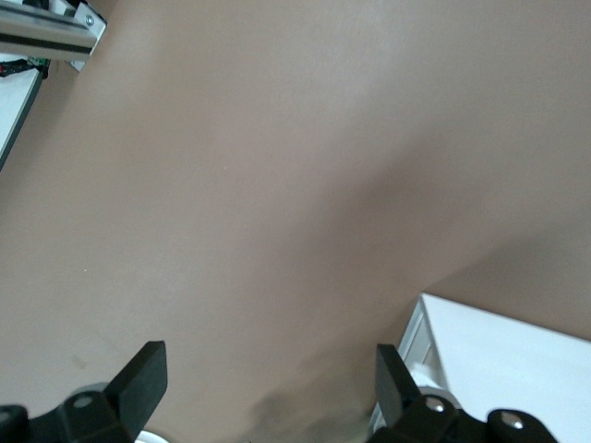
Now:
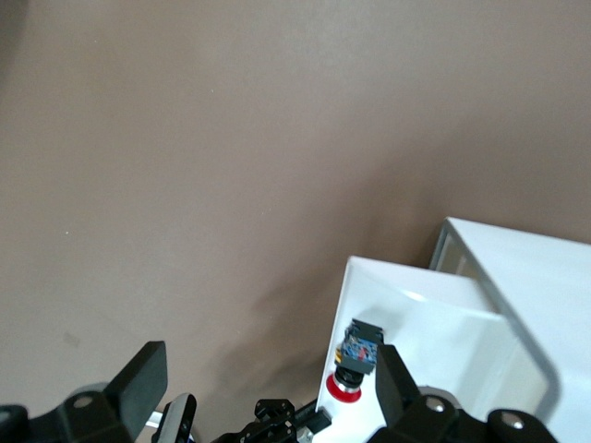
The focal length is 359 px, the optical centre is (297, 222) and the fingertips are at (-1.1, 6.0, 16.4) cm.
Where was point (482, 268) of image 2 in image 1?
[439, 354]
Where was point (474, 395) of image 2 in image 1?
out of view
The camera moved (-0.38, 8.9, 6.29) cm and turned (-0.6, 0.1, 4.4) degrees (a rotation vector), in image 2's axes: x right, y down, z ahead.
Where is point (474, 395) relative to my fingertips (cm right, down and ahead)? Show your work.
In image 1: out of view, so can't triangulate
Depth by eye ≈ 33.3 cm
Right of the camera ≈ 16.6 cm
Down from the camera ≈ 16.2 cm
From the fingertips = (right, down, depth) − fingertips = (16.6, 16.2, 33.3) − (-1.1, 6.0, 16.4) = (17.7, 10.2, 16.9) cm
Between the fingers? no
